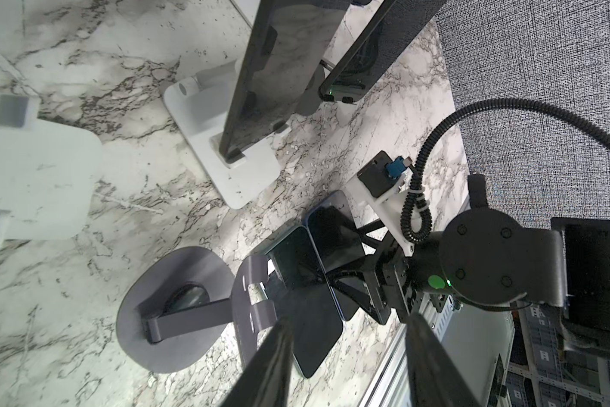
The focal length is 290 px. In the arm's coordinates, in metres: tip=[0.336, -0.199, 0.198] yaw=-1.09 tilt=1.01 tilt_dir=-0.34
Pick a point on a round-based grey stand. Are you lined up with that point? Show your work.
Round-based grey stand: pixel (191, 269)
Going straight down, the gripper lands at: (153, 266)
Offset right in the picture ~ 0.028 m
Offset up in the picture ~ -0.005 m
Picture right, in the arm's axes = (cos(yaw), sin(yaw)) = (cos(-1.09), sin(-1.09)) = (0.462, -0.887)
Picture up, in the arm's axes = (-sin(yaw), cos(yaw)) = (0.887, 0.462)
Move = offset right * picture right + offset up * picture up = 0.028 * (0.462, -0.887) + (-0.005) * (0.887, 0.462) = (0.009, -0.027) m
Target = tip + move = (0.336, -0.199) + (0.009, -0.027) = (0.345, -0.226) m
Distance to move = sqrt(0.009**2 + (-0.027)**2) = 0.028 m
Lined up (within 0.02 m)? 0.028 >= 0.02, so no
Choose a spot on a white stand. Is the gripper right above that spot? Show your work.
White stand: pixel (196, 98)
Going straight down, the gripper lands at: (153, 266)
Offset right in the picture ~ 0.018 m
Offset up in the picture ~ 0.126 m
Picture right, in the arm's axes = (cos(yaw), sin(yaw)) = (cos(-1.09), sin(-1.09)) = (0.462, -0.887)
Picture up, in the arm's axes = (-sin(yaw), cos(yaw)) = (0.887, 0.462)
Move = offset right * picture right + offset up * picture up = 0.018 * (0.462, -0.887) + 0.126 * (0.887, 0.462) = (0.120, 0.042) m
Target = tip + move = (0.336, -0.199) + (0.120, 0.042) = (0.456, -0.157) m
Distance to move = sqrt(0.120**2 + 0.042**2) = 0.127 m
Lined up (within 0.02 m)? 0.127 >= 0.02, so no
